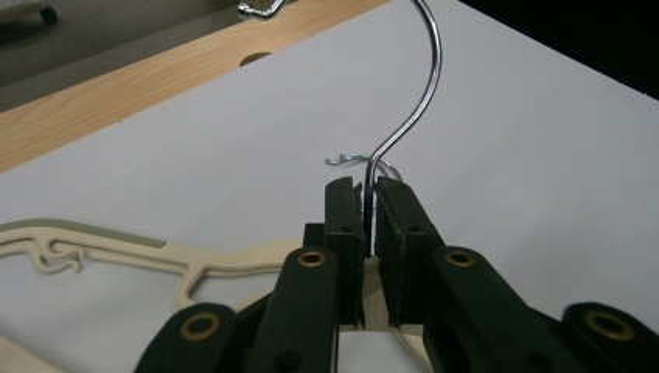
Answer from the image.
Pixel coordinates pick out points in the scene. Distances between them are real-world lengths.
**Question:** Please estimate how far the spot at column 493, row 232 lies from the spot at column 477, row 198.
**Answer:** approximately 1.1 inches

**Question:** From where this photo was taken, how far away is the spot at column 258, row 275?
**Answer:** approximately 7.9 inches

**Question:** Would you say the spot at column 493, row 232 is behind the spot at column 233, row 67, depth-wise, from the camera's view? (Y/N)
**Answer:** N

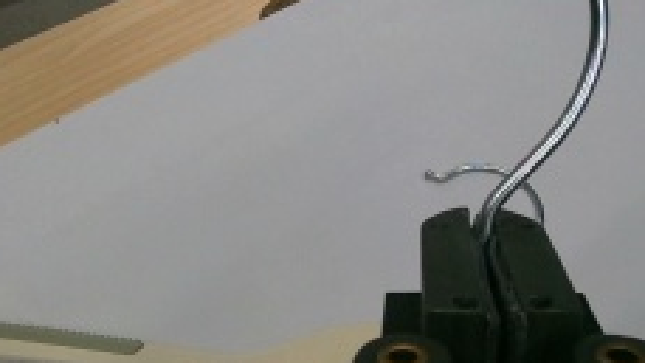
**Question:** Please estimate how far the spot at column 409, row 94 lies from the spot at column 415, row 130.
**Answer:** approximately 0.9 inches

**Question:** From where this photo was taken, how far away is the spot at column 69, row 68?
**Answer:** approximately 13.8 inches

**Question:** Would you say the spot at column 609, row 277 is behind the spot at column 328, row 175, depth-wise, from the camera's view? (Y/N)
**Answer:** N

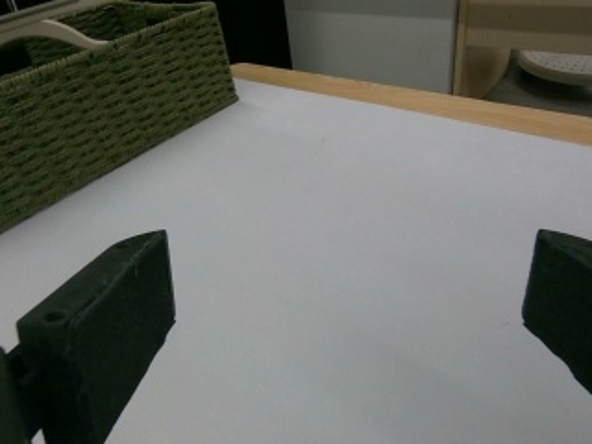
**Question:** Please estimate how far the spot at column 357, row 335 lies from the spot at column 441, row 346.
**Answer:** approximately 1.9 inches

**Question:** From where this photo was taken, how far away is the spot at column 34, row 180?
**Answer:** approximately 15.7 inches

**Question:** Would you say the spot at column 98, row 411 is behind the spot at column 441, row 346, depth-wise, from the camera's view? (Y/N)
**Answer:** N

